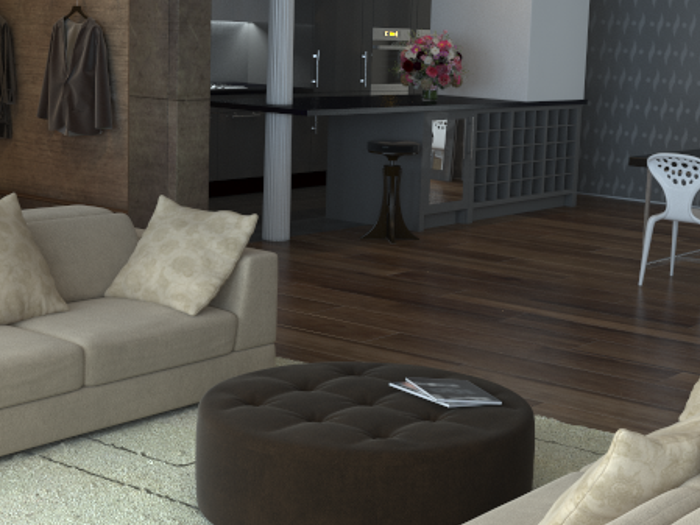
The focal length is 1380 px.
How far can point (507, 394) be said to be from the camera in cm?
444

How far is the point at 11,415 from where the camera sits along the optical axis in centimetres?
467

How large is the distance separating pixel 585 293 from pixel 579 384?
6.97 ft

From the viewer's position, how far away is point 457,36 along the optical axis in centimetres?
1144

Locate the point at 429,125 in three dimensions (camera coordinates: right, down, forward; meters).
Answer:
(0.59, -1.01, 10.16)

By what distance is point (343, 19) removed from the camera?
12689 mm

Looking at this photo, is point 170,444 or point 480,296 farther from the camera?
point 480,296

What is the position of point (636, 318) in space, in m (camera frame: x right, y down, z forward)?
(1.55, 0.30, 7.40)

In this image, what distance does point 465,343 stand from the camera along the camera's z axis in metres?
6.69

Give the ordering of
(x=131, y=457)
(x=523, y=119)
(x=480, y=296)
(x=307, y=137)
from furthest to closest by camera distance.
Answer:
(x=307, y=137) > (x=523, y=119) > (x=480, y=296) > (x=131, y=457)

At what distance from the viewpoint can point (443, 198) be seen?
1043cm

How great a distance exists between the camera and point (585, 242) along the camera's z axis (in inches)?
394

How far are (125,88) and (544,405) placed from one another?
395 cm

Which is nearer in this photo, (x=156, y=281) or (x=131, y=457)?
(x=131, y=457)

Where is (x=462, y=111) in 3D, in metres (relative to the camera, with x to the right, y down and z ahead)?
(0.86, -1.15, 10.47)

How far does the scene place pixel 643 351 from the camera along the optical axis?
6.64 metres

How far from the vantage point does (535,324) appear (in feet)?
23.5

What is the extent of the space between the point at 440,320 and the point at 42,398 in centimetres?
288

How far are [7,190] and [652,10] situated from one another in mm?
6053

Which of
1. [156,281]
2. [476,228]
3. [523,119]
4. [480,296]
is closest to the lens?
[156,281]

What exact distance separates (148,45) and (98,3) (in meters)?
0.61

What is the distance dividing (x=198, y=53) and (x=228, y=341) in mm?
3169
